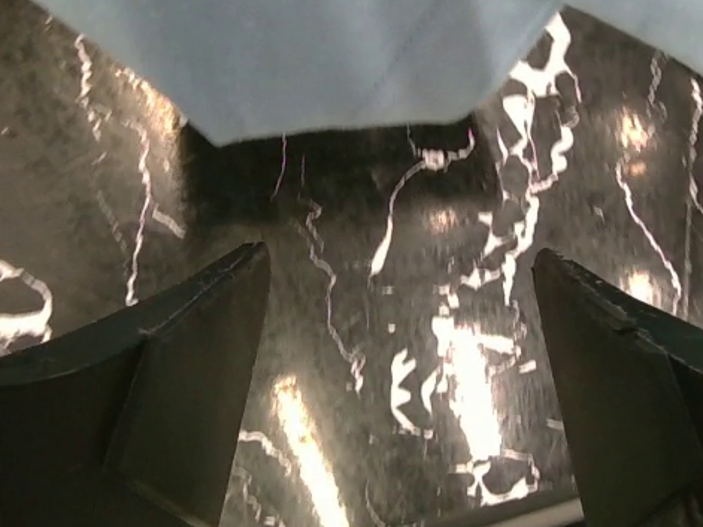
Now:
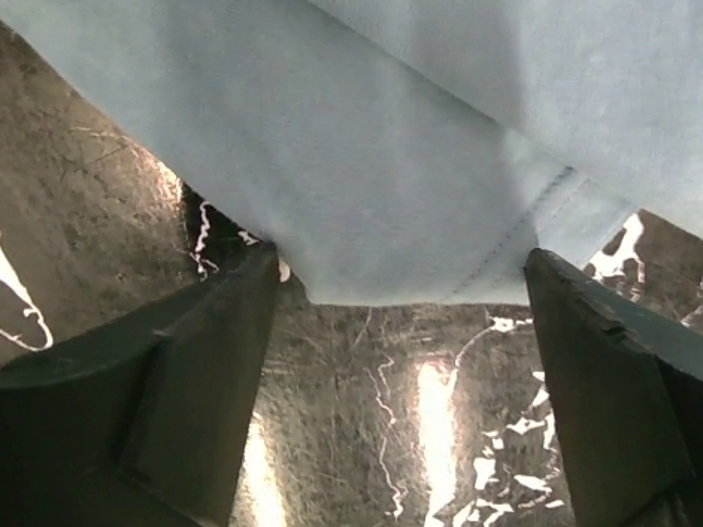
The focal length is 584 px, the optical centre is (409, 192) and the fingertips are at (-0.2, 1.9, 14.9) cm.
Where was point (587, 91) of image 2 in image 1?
out of view
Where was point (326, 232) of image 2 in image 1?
[209, 53]
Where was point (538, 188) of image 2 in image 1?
out of view
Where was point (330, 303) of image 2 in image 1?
[233, 142]
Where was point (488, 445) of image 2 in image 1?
[444, 304]
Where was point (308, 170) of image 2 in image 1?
out of view
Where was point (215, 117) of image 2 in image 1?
out of view
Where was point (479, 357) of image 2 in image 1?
[414, 200]
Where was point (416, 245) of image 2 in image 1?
[311, 59]
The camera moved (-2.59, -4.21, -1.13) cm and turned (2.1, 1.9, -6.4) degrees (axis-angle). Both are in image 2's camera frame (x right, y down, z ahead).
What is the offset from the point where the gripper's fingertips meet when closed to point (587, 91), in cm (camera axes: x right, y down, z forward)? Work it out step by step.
In image 1: out of view, so can't triangulate
Estimated depth ≈ 13.7 cm
Right of the camera = (x - centre x) · depth / focal length = (587 - 409) · 13.7 / 584 = 4.2 cm
Down from the camera = (y - centre y) · depth / focal length = (91 - 192) · 13.7 / 584 = -2.4 cm
From the fingertips = (right, down, depth) - fingertips = (4.2, -2.4, 13.7) - (-0.2, 1.9, 14.9) = (4.4, -4.3, -1.2) cm
Between the fingers? no
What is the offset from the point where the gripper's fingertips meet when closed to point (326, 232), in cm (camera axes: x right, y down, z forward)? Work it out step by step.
In image 1: (209, 53)
Lens distortion: small
With the camera's turn undone = (209, 53) rotated by (-2.1, -1.9, 6.4) degrees = (205, 51)
Disparity in y = 51 - 232 = -181 px
Pixels from centre = 51 - 192 = -141 px
Depth = (focal length · move down - pixels from centre · move ahead) / disparity = (584 · (-4.21) - (-141) · (-1.13)) / (-181) = (-2458.64 - 159.33) / (-181) = -2617.97 / (-181) = 14.5 cm
Right of the camera = (x - centre x) · depth / focal length = (326 - 409) · 14.5 / 584 = -2.1 cm
Down from the camera = (y - centre y) · depth / focal length = (232 - 192) · 14.5 / 584 = 1.0 cm
From the fingertips = (right, down, depth) - fingertips = (-2.1, 1.0, 14.5) - (-0.2, 1.9, 14.9) = (-1.9, -0.9, -0.4) cm
Between the fingers? yes
